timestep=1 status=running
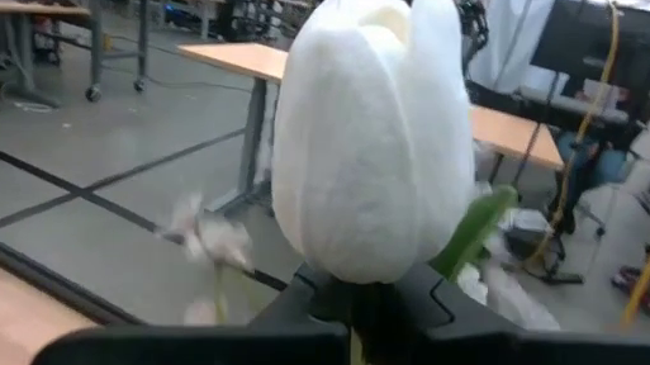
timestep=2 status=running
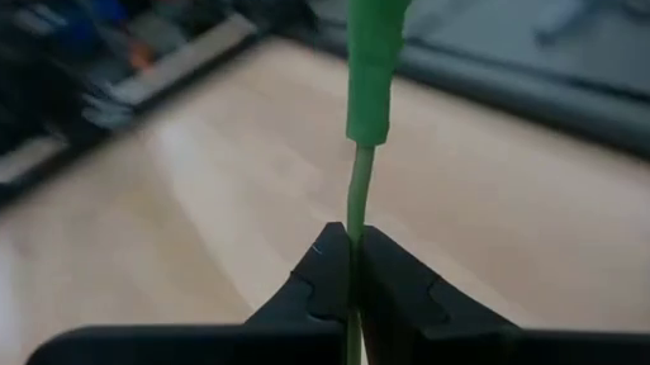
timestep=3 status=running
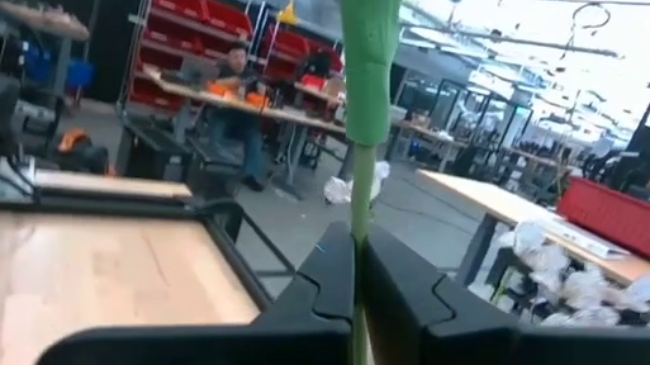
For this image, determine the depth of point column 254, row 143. 359 centimetres.
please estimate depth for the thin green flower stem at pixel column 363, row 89 9 centimetres.
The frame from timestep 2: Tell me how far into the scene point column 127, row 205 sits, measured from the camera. 46 centimetres.
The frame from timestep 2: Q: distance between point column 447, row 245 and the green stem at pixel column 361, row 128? 23 centimetres.
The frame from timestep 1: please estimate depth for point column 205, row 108 370 centimetres.
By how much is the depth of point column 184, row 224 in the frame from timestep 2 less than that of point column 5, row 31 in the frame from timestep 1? 265 centimetres.
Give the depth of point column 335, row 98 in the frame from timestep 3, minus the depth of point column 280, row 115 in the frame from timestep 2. 338 centimetres.
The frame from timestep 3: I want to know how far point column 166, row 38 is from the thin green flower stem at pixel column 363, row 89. 425 centimetres.
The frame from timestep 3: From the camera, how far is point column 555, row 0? 435 centimetres.
